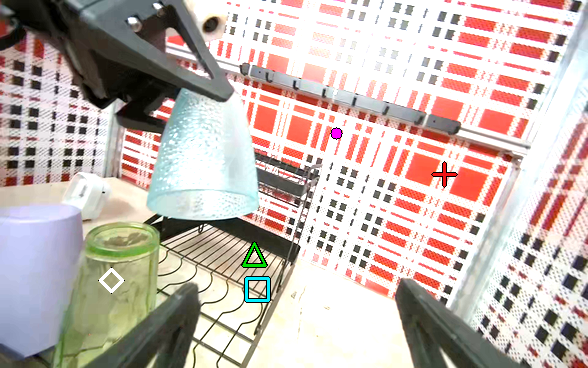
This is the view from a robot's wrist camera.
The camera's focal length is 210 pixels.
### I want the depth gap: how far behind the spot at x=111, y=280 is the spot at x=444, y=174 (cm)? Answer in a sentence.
The difference in camera distance, the spot at x=444, y=174 minus the spot at x=111, y=280, is 35.8cm.

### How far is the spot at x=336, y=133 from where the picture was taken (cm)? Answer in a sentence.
The camera is separated from the spot at x=336, y=133 by 60.3cm.

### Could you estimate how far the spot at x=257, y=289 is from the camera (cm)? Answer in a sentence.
The spot at x=257, y=289 has a depth from the camera of 40.9cm.

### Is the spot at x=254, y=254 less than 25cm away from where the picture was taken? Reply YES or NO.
NO

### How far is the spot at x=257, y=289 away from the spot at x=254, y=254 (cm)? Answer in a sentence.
The spot at x=254, y=254 lies at a distance from the spot at x=257, y=289 of about 12.2cm.

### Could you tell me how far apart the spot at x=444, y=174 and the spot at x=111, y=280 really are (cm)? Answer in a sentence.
A straight line from the spot at x=444, y=174 to the spot at x=111, y=280 would be 67.1cm long.

